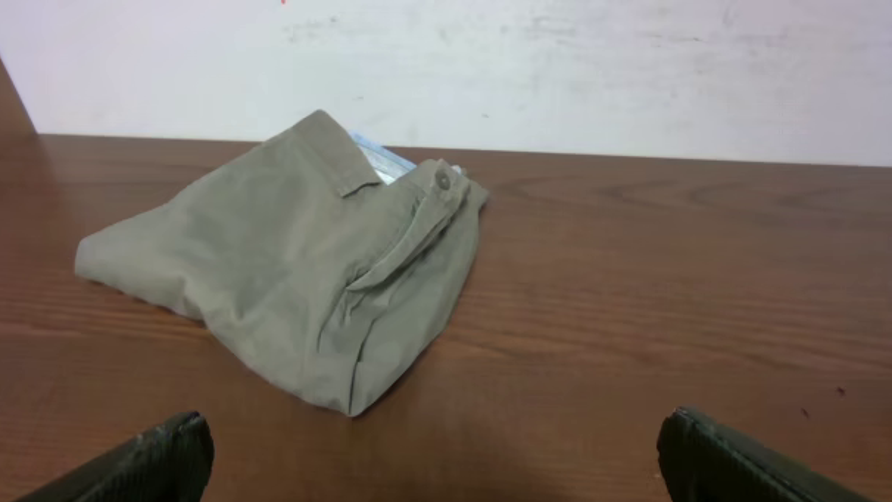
> Which way should I jog the tool to line it up with the cloth near (x=295, y=252), left or right?
left
> if the hand moves 17 centimeters straight ahead, does it still fall short of the cloth near (x=295, y=252)
Reply YES or NO.
YES
